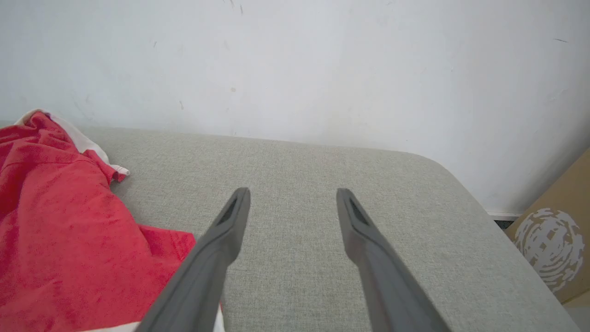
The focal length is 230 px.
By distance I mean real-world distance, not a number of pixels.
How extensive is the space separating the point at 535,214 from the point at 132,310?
35.85 inches

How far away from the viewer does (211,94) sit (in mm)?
506

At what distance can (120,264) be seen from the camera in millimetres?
180

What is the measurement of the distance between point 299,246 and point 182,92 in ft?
1.515

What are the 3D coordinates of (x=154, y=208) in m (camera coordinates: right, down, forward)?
(-0.158, 0.029, 0.249)

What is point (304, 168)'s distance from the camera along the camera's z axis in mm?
349

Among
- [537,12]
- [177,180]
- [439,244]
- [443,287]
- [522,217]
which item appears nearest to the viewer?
[443,287]

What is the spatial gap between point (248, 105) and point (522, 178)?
75.6 centimetres

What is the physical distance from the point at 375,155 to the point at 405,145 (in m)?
0.202

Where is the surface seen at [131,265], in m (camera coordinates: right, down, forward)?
(-0.134, 0.067, 0.179)

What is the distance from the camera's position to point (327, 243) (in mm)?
239

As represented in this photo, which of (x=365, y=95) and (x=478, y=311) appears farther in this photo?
(x=365, y=95)

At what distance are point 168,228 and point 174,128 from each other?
16.34 inches

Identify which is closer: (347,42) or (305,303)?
(305,303)

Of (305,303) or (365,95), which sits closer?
(305,303)

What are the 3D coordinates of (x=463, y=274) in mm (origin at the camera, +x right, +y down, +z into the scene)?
(171, 94, 227)

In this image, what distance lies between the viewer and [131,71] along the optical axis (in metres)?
0.479

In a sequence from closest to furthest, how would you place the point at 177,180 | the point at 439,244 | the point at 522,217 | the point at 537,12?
the point at 439,244 → the point at 177,180 → the point at 537,12 → the point at 522,217

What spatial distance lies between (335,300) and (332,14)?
18.14 inches

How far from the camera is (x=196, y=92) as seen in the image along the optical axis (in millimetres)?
506

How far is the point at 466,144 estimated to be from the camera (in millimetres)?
552

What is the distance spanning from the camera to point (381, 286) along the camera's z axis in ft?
0.214

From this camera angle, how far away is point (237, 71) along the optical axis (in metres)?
0.473
